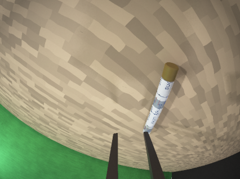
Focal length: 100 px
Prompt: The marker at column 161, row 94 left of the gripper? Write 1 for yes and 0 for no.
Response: 0

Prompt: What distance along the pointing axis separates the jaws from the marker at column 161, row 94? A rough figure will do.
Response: 1 centimeter along the approach axis.

